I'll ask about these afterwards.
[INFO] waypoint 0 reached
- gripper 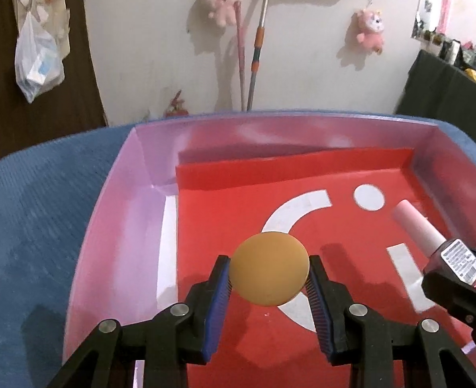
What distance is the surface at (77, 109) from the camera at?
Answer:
roughly 92.6 centimeters
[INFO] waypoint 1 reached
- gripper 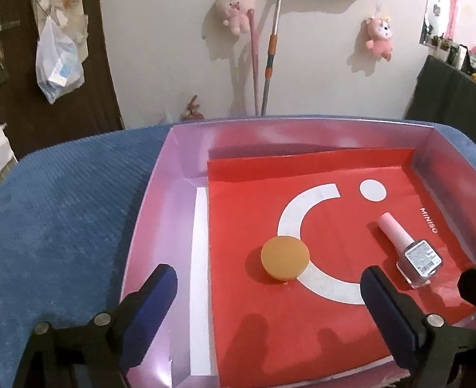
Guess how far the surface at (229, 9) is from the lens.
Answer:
roughly 85.6 centimeters
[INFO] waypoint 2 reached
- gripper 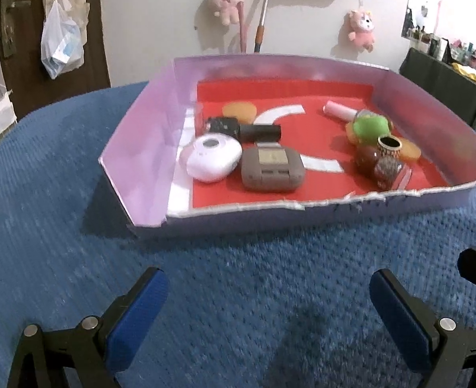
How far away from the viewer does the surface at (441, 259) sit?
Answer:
roughly 13.7 centimeters
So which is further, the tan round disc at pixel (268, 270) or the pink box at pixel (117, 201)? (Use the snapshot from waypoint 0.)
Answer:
the pink box
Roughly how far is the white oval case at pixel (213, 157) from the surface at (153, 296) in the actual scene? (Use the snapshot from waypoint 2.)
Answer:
roughly 11.8 centimeters
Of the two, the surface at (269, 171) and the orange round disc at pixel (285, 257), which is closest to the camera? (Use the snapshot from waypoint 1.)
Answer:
the orange round disc at pixel (285, 257)
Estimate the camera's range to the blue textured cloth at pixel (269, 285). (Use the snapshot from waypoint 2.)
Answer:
roughly 13.7 centimeters
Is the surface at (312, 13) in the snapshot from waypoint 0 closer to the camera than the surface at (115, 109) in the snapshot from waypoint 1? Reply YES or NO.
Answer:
YES
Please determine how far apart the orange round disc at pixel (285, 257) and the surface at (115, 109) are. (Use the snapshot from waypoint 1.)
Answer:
roughly 137.9 centimeters
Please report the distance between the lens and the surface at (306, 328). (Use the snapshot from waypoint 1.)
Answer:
roughly 15.4 centimeters
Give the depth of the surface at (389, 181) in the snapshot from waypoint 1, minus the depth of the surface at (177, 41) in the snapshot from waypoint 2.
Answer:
-86.5 centimeters
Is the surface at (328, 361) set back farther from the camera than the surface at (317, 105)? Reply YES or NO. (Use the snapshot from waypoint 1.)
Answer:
NO
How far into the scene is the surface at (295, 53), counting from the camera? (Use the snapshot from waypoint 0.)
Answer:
roughly 106.9 centimeters
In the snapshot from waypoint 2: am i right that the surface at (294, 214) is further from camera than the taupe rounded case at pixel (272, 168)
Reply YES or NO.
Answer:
NO
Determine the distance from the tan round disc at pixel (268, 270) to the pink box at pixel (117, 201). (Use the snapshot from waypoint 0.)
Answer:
roughly 11.4 centimeters
